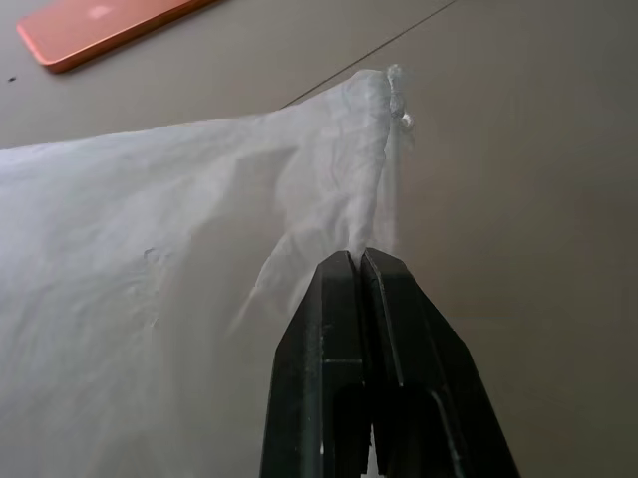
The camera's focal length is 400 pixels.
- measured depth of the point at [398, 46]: 10.3 inches
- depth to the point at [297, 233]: 4.9 inches
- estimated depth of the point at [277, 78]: 9.6 inches
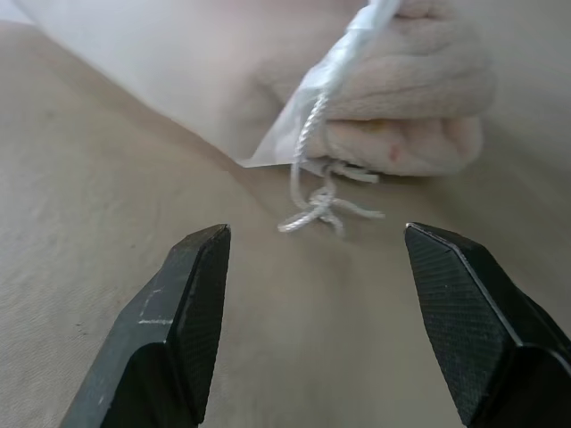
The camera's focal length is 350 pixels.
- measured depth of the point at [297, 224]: 6.1 inches
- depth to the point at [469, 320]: 2.7 inches
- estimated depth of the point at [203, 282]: 2.9 inches
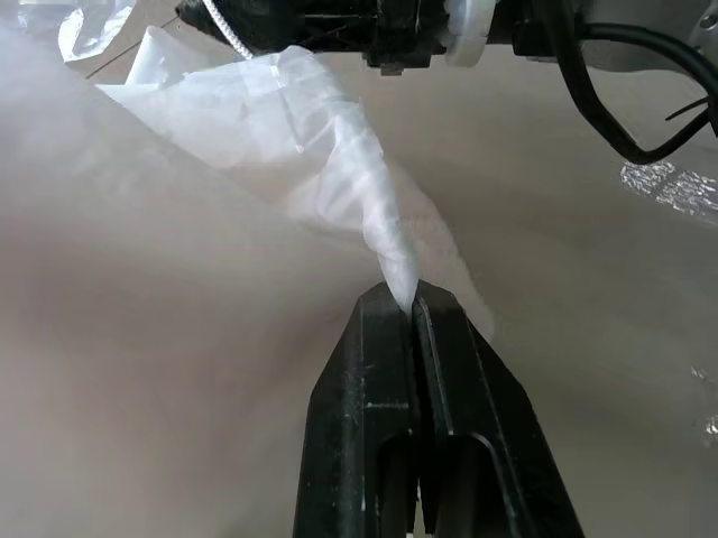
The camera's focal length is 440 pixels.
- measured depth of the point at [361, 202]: 3.5 inches
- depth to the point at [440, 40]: 6.1 inches
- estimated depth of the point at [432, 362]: 2.6 inches
